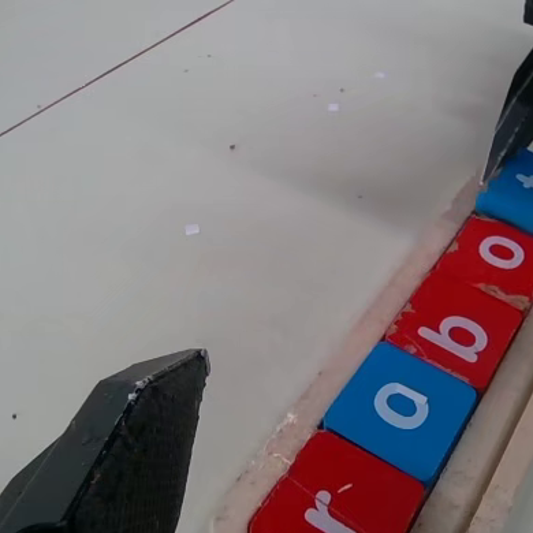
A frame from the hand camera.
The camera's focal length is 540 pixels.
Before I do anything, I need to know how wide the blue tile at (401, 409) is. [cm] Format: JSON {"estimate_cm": 3.2}
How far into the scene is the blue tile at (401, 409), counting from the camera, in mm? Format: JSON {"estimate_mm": 144}
